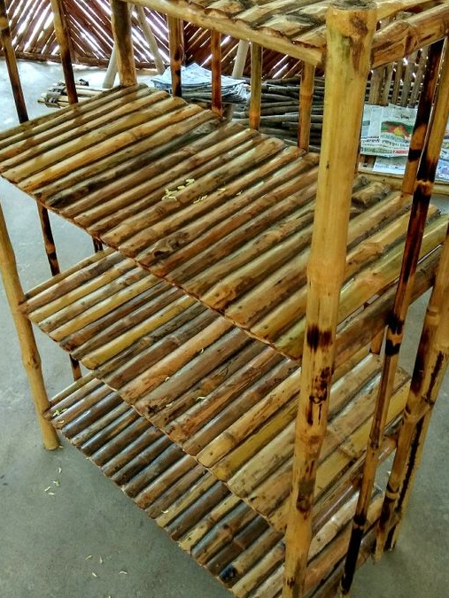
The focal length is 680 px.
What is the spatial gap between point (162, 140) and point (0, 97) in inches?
148

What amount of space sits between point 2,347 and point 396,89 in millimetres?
2480

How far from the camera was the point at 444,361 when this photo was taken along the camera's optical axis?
171 centimetres

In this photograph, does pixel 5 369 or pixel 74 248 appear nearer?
pixel 5 369

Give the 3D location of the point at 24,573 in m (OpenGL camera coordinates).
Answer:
(-0.68, -0.93, -2.35)

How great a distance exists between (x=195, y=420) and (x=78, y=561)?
2.90 feet

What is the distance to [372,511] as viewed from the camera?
229cm

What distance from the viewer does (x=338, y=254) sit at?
3.63ft

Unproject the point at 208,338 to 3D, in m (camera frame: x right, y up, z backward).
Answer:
(-0.05, -0.12, -2.07)

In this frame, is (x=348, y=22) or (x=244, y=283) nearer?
(x=348, y=22)

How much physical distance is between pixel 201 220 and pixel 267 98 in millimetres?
3099

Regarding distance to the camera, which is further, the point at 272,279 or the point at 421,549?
the point at 421,549

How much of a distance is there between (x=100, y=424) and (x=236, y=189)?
1235 mm

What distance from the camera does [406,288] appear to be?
1.37m

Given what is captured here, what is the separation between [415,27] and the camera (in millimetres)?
1024

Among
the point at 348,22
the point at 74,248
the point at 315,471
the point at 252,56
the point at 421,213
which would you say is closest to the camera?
the point at 348,22

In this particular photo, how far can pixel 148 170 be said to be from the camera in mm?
1792

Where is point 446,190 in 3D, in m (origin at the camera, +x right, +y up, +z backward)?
(1.03, 0.50, -3.12)

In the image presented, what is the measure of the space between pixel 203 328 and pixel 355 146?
1185 mm

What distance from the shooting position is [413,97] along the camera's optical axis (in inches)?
150

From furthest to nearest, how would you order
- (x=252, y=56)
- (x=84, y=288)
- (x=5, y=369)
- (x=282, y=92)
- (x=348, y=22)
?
(x=282, y=92) > (x=5, y=369) > (x=84, y=288) > (x=252, y=56) > (x=348, y=22)

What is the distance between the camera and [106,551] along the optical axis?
2401 mm

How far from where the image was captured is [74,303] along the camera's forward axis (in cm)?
225
